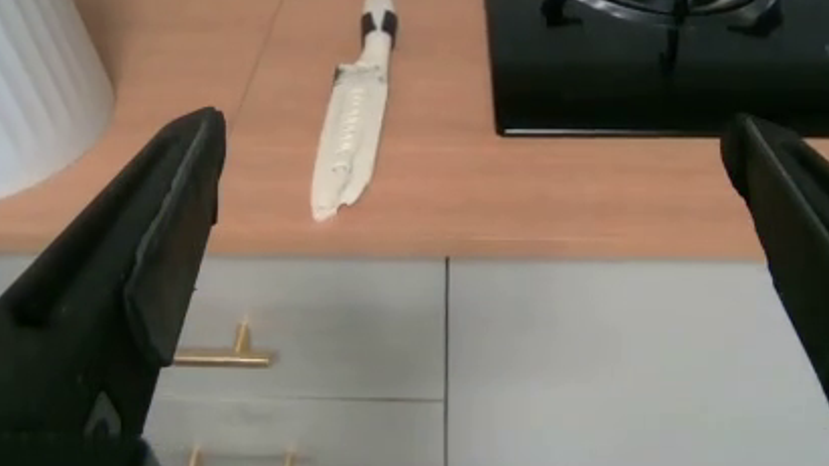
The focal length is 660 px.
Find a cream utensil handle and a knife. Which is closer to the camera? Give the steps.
Cream utensil handle: at (239, 358), depth ≈ 53.5 cm
Knife: at (360, 93), depth ≈ 45.8 cm
Compare the depths: 45.8 < 53.5
Answer: knife
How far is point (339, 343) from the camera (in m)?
0.538
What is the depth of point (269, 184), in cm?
41.3
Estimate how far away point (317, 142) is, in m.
0.438
